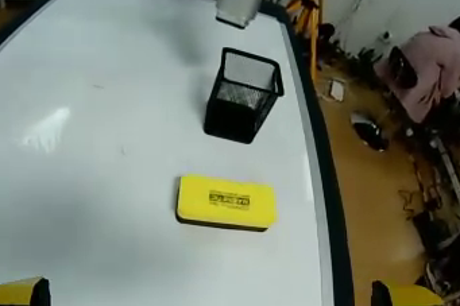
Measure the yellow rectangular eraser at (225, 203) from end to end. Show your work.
Real span ~ 10.7 cm
Edge pixels: (179, 197), (275, 210)
Span in pixels = sqrt((275 - 179)**2 + (210 - 197)**2) = 97 px
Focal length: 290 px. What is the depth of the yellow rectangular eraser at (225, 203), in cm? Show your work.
Depth = focal length * real span / span in pixels = 290 * 10.7 / 97 = 32.0 cm
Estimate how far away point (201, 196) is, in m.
0.301
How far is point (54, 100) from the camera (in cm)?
35.8
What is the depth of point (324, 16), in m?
2.273
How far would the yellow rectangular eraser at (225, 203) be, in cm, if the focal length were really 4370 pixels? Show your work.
Depth = focal length * real span / span in pixels = 4370 * 10.7 / 97 = 482.1 cm
